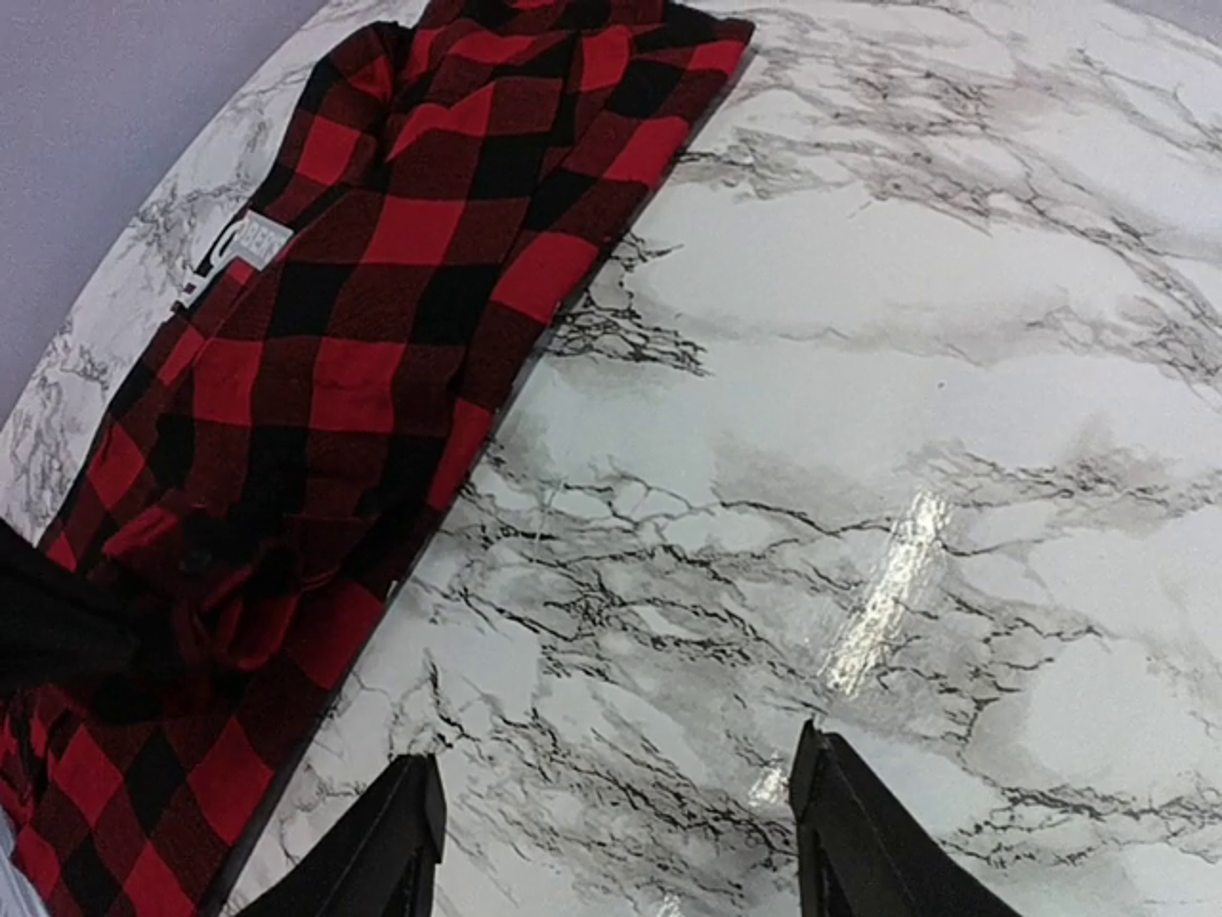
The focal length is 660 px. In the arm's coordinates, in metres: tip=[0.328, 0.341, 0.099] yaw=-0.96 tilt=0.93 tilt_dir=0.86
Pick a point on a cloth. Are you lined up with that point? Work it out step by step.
Cloth: at (291, 438)
Going straight down, the gripper lands at: (699, 764)
Error right in the image ≈ -0.151 m
Error up in the image ≈ 0.117 m
Image right, in the arm's axes = (cos(yaw), sin(yaw)) = (cos(-0.96), sin(-0.96)) = (0.574, -0.819)
Image up, in the arm's axes = (-sin(yaw), cos(yaw)) = (0.819, 0.574)
Move = error right × image right + error up × image up = -0.151 × (0.574, -0.819) + 0.117 × (0.819, 0.574) = (0.009, 0.191) m
Target = tip + move = (0.328, 0.341) + (0.009, 0.191) = (0.337, 0.532) m
Length of the move = √(0.009² + 0.191²) = 0.191 m
Lined up (within 0.02 m)? 0.191 ≥ 0.02, so no
